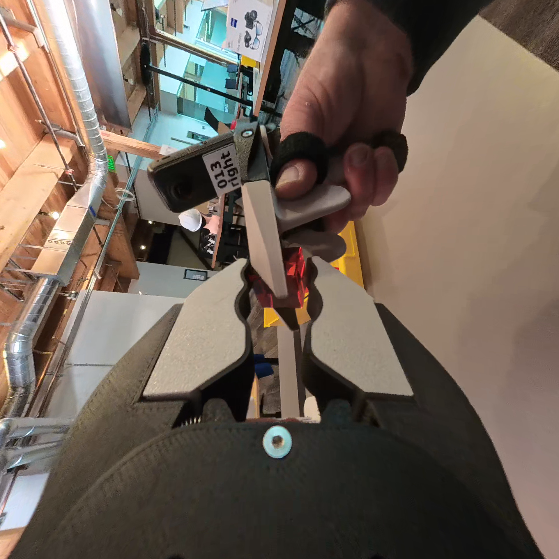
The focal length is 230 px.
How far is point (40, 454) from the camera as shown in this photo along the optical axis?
2.680 m

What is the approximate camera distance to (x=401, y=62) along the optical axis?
0.150 metres

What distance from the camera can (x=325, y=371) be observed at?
0.067 meters

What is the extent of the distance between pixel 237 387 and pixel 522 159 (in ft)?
1.027

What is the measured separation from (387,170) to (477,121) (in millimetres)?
202

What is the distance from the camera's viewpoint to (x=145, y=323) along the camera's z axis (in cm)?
448.7

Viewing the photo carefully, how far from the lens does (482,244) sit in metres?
0.240

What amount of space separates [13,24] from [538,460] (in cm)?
487.1

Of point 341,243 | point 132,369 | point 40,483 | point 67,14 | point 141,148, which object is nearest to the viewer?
point 132,369

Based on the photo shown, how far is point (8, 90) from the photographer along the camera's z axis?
2.835m

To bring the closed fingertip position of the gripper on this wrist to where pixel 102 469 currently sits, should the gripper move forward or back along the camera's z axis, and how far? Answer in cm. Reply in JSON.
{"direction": "back", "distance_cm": 9.6}

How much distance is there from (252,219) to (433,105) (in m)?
0.358

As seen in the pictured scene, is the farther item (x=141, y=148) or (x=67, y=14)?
(x=141, y=148)

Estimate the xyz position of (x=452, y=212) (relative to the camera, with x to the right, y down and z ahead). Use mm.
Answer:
(202, -78, 275)

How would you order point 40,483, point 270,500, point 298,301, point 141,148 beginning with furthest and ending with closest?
point 141,148, point 40,483, point 298,301, point 270,500

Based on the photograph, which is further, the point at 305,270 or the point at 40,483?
the point at 40,483

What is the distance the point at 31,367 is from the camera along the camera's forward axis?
2.690m

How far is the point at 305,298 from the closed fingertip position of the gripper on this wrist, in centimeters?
27.0

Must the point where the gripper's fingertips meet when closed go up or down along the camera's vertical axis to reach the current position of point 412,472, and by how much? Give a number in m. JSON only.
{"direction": "down", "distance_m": 0.047}

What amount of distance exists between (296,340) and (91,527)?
63.0cm

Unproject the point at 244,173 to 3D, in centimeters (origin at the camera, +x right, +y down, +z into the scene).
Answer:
(-1.9, -5.7, 12.6)

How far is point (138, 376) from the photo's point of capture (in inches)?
2.60

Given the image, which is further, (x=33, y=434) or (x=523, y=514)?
(x=33, y=434)

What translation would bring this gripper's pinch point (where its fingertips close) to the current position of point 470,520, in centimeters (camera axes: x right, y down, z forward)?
(3.2, 5.1, -10.3)

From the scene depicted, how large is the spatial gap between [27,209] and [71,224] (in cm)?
43.3

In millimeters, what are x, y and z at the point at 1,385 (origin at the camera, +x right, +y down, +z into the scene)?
(-3504, 1331, 2957)

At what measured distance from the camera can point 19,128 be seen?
3.080 m
